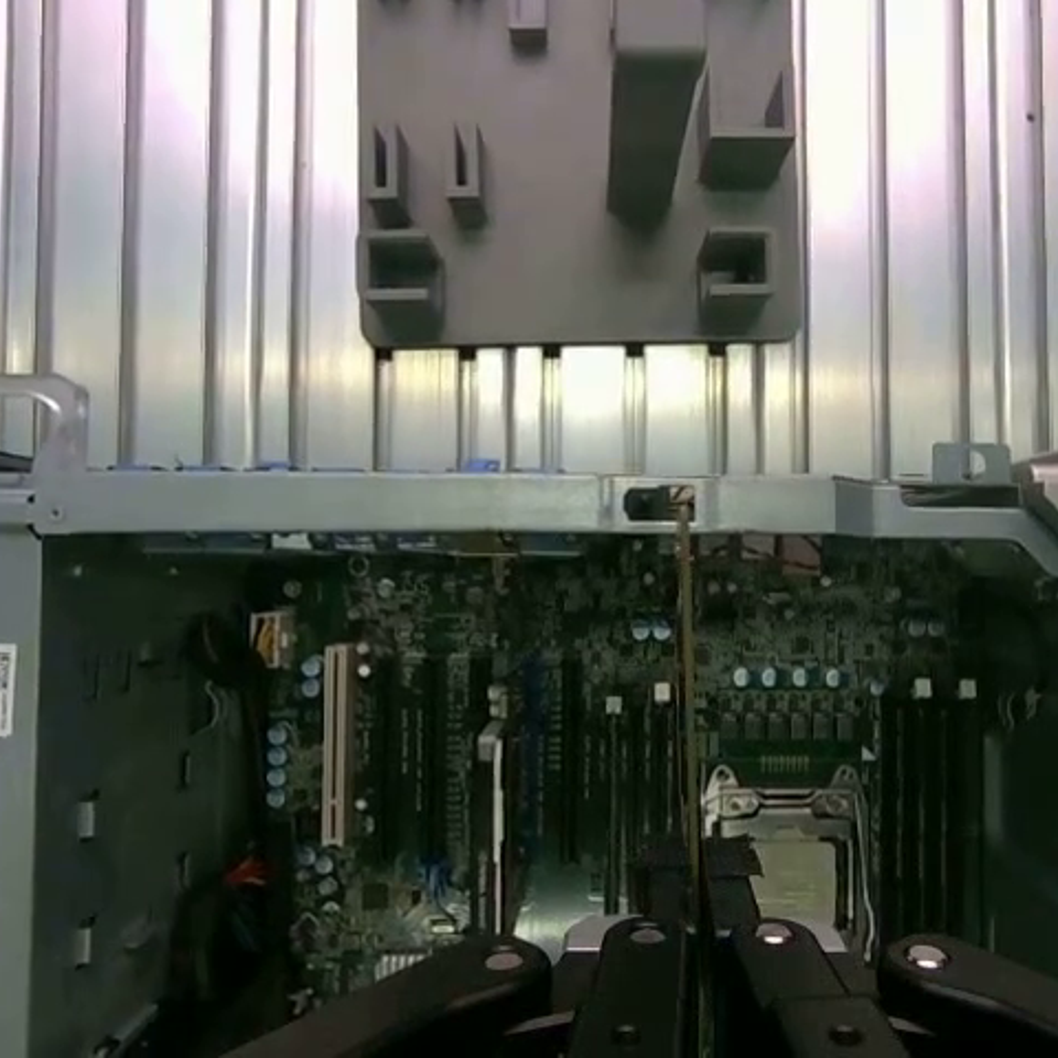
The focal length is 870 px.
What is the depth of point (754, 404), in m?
0.417
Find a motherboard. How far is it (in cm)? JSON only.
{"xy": [446, 728], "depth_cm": 38.7}
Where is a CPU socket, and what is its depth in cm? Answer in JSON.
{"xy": [785, 849], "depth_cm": 38.5}
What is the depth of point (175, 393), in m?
0.407
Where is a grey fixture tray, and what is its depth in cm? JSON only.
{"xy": [574, 177], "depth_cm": 41.1}
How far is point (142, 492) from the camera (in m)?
0.239
